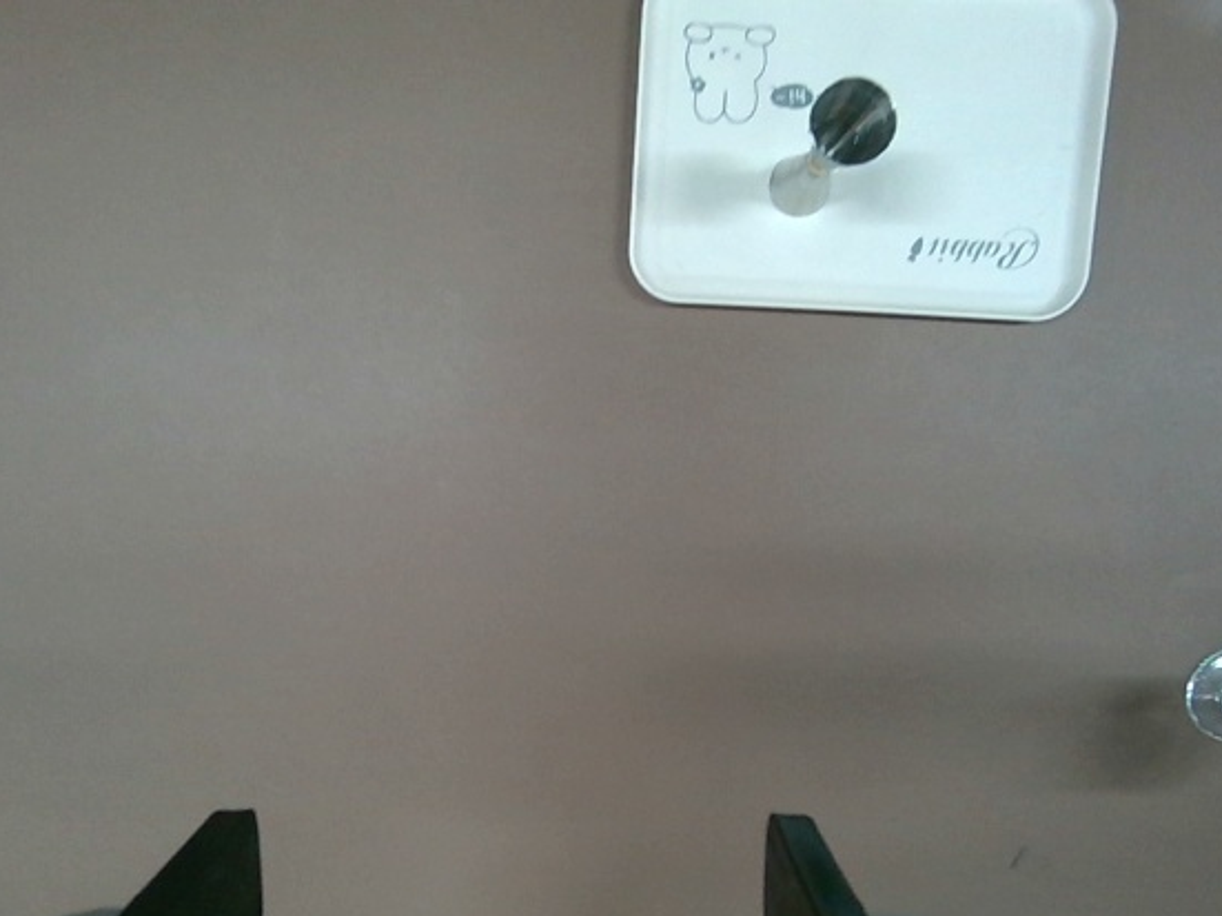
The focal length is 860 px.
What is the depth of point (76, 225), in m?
0.59
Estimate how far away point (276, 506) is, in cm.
60.6
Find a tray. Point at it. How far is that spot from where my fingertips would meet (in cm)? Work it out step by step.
Where the fingertips would meet: pixel (511, 866), depth ≈ 16.4 cm
Tray: pixel (956, 225), depth ≈ 57.6 cm
Ahead = object depth − fingertip depth = 57.6 − 16.4 = 41.2 cm
Right of the fingertips ≈ 27.4 cm
Down from the fingertips ≈ -27.6 cm
Straight-line distance = √(ahead² + right² + down²) = √(41.2² + 27.4² + (-27.6)²) = 56.7 cm
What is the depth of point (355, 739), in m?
0.62
